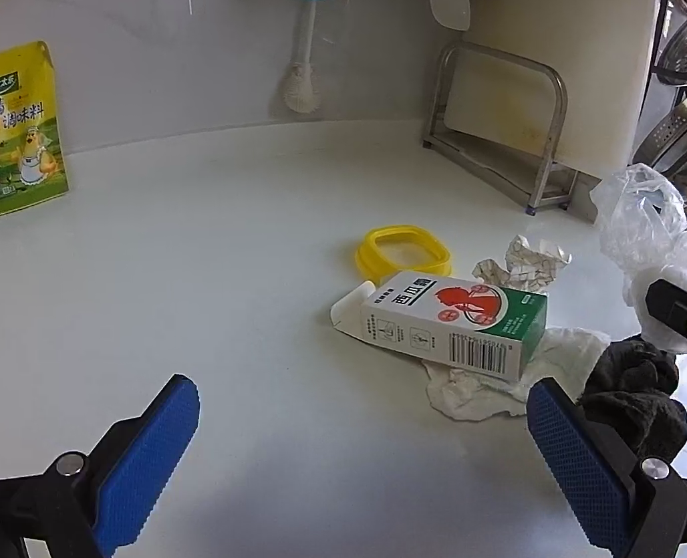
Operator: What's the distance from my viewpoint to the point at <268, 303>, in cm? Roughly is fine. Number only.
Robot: 28
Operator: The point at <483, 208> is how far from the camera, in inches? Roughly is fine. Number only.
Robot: 17
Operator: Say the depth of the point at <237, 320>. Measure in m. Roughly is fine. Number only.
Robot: 0.26
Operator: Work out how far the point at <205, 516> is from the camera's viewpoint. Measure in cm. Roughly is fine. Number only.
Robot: 16
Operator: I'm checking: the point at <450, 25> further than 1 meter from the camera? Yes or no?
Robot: No.
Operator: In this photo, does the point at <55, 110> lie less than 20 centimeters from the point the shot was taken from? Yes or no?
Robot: No.
